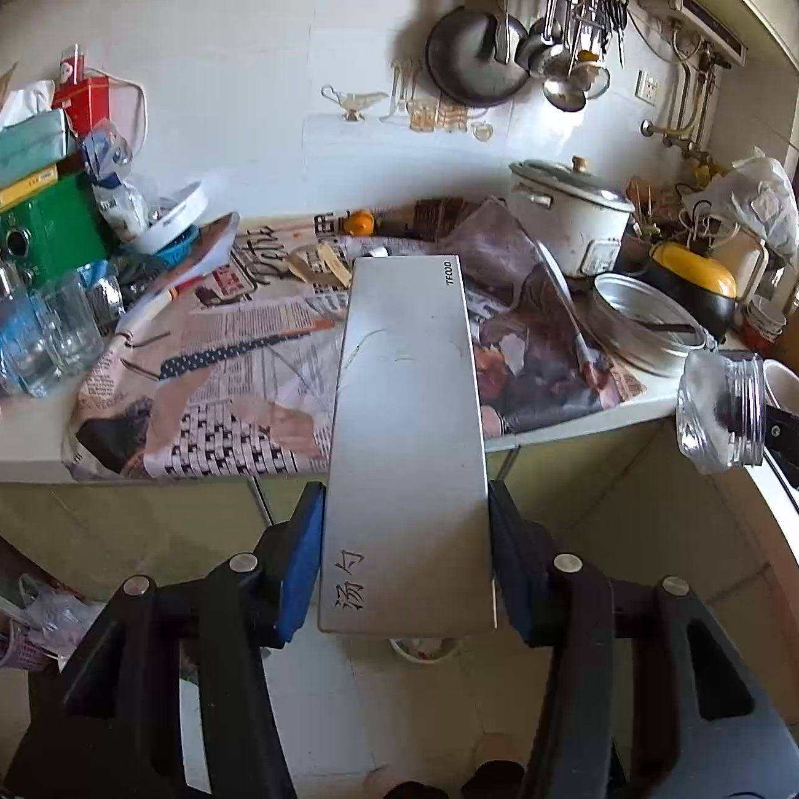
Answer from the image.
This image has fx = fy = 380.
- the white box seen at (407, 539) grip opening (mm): 46
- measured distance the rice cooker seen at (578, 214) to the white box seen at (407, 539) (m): 0.606
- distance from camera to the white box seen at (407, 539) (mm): 101
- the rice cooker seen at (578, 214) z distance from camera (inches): 20.5
